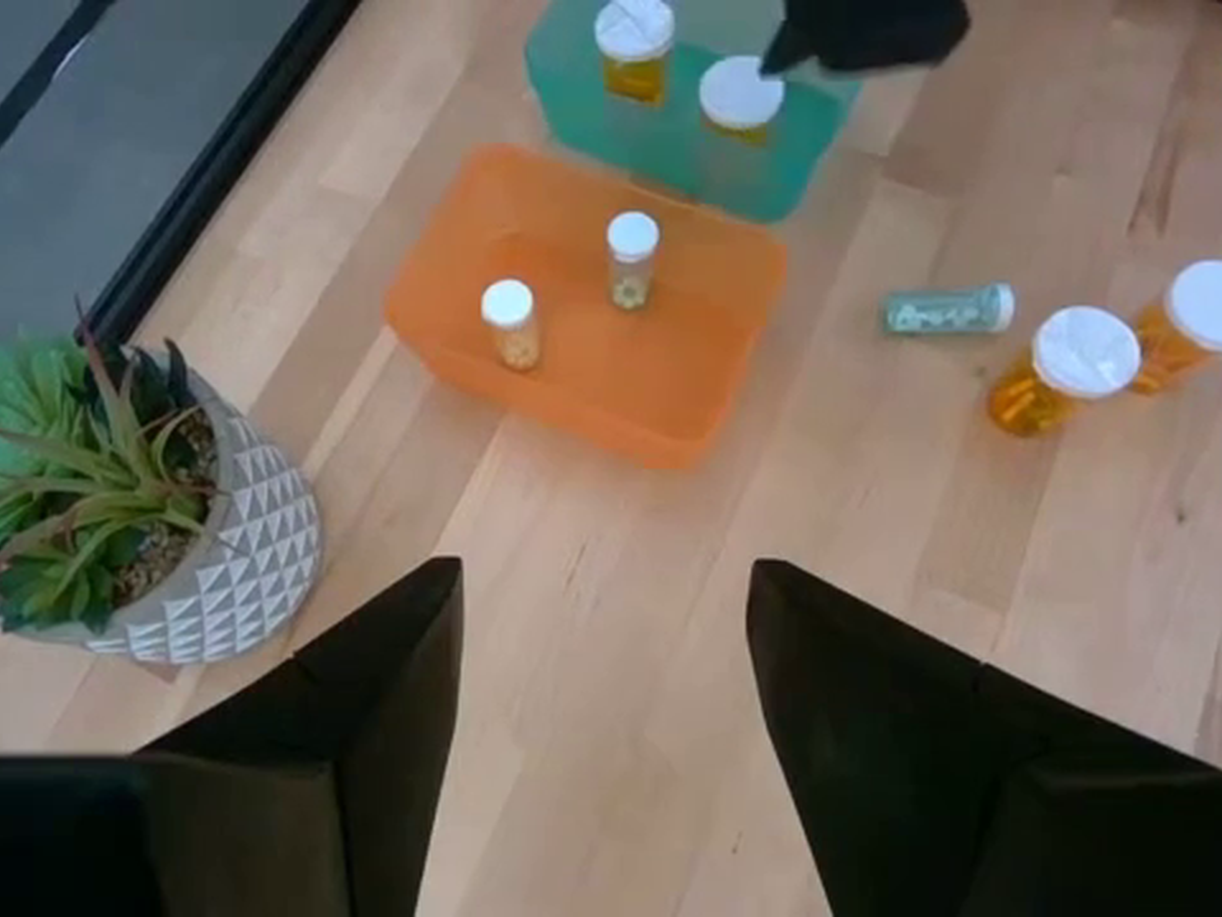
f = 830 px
Q: Which vertical rule-of-thirds line is the potted plant farther from: right or left?
A: right
Q: If you numbered the potted plant and the round white cap @ [1085, 345] from left to right, which would get number 1: the potted plant or the round white cap @ [1085, 345]?
A: the potted plant
Q: A tally swapped the sizes of the two items. Which item, the round white cap @ [1085, 345] or the orange bin @ [632, 383], did it record as the large one?
A: the round white cap
Q: Which would take more copies to span the length of a table: the round white cap @ [1085, 345] or the potted plant?
A: the round white cap
